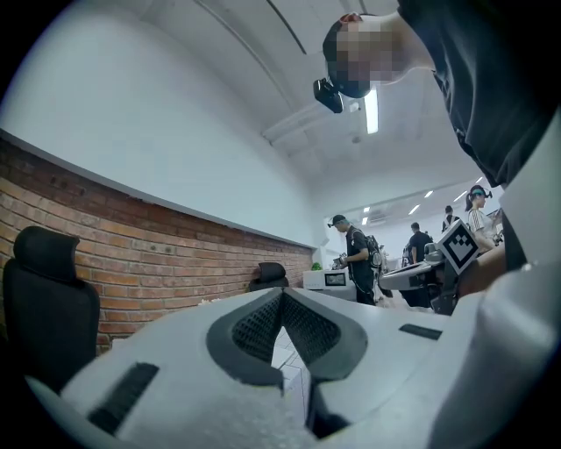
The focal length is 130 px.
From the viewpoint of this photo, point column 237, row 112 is 48.0 inches away.
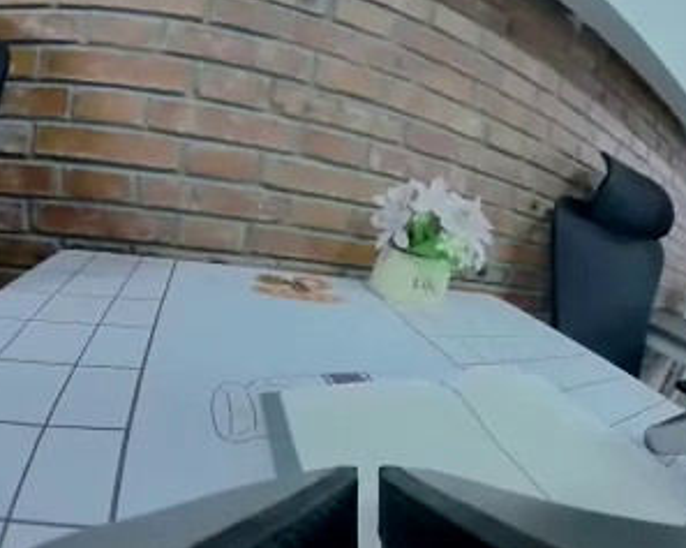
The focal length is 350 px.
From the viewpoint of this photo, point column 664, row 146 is 34.7 inches away.
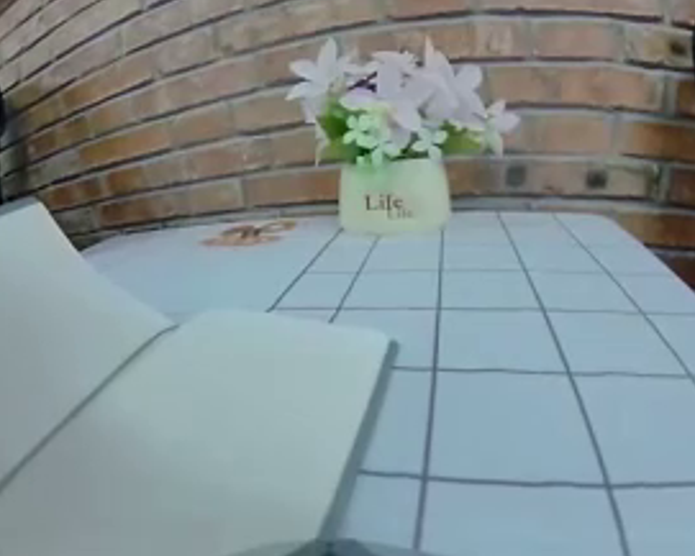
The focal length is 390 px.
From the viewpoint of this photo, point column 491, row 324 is 8.7 inches away.
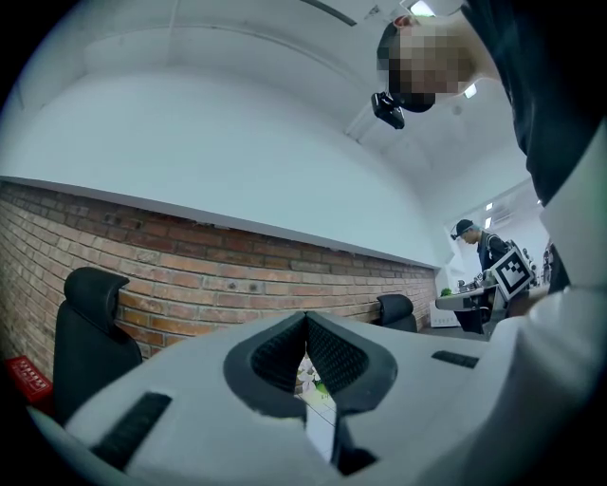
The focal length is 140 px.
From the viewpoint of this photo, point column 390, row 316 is 28.4 inches away.
